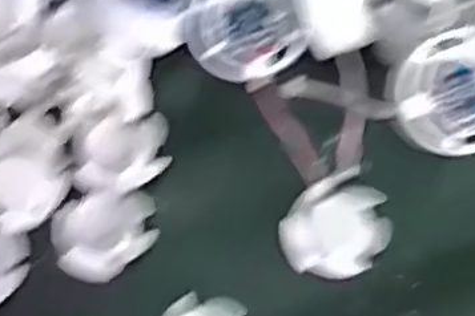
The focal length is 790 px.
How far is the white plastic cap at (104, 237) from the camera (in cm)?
36.0
